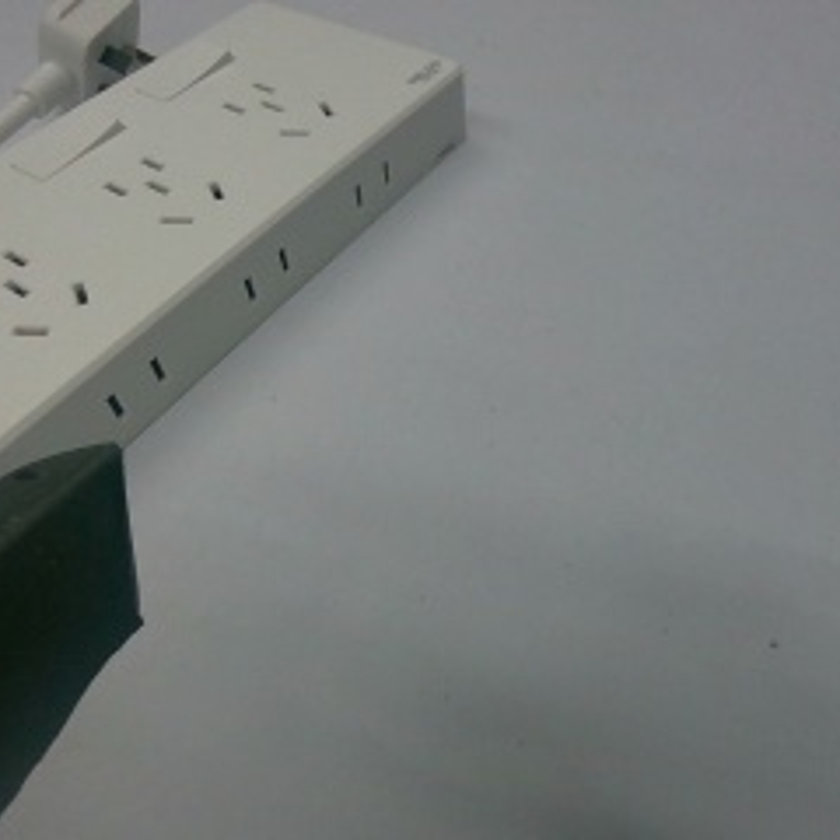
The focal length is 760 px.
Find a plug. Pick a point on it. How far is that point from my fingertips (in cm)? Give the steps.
Where the fingertips would meet: pixel (489, 463), depth: about 11.2 cm
Plug: pixel (82, 36), depth: about 23.4 cm
Forward = object depth - fingertip depth = 23.4 - 11.2 = 12.2 cm
Right of the fingertips: about -11.6 cm
Down from the fingertips: about -12.5 cm
Total distance = sqrt(forward^2 + right^2 + down^2) = sqrt(12.2^2 + (-11.6)^2 + (-12.5)^2) = 21.0 cm
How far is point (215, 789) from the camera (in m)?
0.13
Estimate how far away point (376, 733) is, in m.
0.14
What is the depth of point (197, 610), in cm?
15.1
